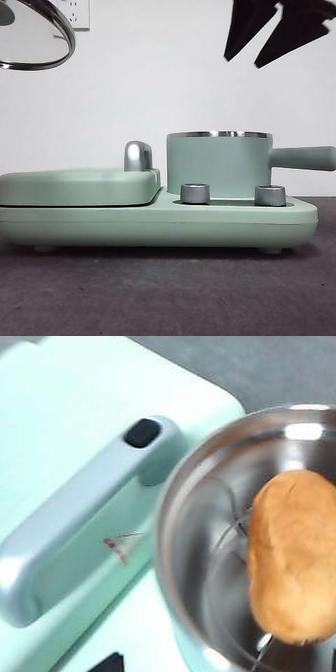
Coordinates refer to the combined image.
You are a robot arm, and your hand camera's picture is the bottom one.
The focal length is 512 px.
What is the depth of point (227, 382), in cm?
48.0
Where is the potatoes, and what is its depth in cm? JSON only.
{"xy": [303, 555], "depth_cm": 23.4}
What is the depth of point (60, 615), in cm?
27.4
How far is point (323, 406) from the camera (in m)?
0.270
